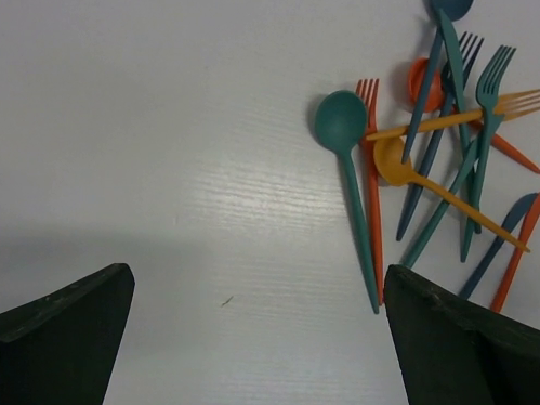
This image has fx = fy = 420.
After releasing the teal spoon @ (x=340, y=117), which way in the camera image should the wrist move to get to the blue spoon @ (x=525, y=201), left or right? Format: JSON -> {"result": "right"}
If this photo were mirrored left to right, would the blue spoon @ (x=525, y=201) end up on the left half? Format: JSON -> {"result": "yes"}
